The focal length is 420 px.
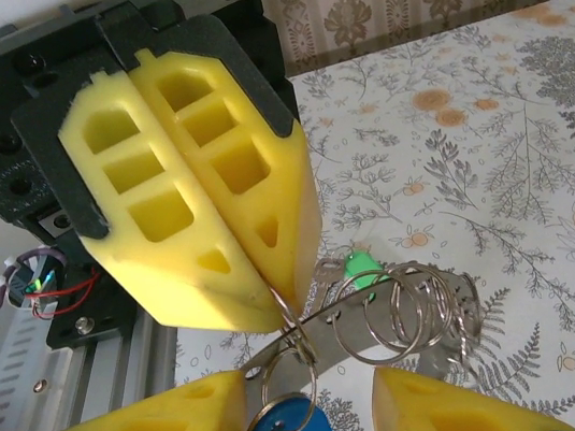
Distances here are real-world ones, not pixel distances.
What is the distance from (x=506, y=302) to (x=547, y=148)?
16.3cm

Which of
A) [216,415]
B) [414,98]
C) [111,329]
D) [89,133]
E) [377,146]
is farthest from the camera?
[414,98]

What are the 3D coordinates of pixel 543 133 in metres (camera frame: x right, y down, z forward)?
(0.226, -0.072, 0.362)

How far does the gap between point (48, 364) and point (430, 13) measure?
2.072ft

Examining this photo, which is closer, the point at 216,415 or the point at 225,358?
the point at 216,415

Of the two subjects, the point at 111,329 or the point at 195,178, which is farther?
the point at 111,329

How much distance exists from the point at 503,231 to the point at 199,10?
0.861 feet

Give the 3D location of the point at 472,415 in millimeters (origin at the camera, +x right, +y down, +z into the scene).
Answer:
(31, 34, 68)

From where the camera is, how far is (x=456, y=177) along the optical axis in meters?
0.352

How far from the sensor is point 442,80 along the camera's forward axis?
463 mm

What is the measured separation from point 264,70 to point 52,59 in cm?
6.6

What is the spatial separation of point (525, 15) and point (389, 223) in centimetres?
38.1

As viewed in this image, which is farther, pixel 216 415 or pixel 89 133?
pixel 89 133

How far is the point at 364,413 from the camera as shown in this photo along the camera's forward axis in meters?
0.238

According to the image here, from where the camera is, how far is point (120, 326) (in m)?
0.323

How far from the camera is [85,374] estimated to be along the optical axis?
311 millimetres

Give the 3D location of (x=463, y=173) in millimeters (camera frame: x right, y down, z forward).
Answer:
(150, -36, 353)

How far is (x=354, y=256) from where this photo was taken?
0.317 meters

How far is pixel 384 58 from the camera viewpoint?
533 mm

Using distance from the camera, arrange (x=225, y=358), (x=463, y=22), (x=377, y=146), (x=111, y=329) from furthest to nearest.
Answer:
(x=463, y=22)
(x=377, y=146)
(x=111, y=329)
(x=225, y=358)

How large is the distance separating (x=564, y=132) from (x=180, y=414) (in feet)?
1.313

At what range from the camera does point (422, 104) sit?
0.438m

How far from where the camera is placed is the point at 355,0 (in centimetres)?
58.3
